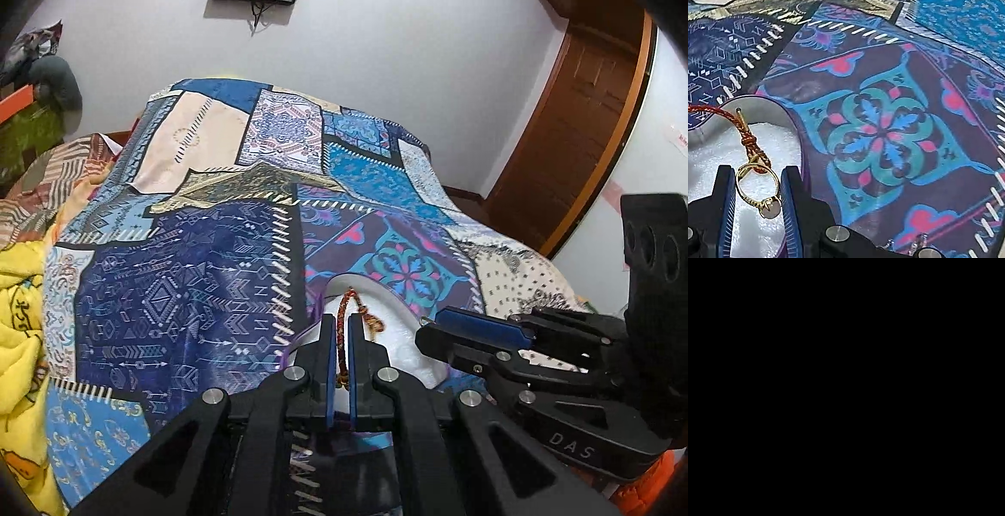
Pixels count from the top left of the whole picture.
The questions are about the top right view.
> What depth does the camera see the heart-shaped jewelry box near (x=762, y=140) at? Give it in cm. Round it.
about 17 cm
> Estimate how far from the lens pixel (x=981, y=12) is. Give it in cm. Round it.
about 45 cm
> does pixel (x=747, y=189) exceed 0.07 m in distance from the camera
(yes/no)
yes
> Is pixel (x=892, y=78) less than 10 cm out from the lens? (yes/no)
no
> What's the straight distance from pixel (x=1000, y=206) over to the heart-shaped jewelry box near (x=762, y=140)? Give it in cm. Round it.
about 16 cm
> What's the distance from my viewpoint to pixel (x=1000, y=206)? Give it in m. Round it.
about 0.18 m
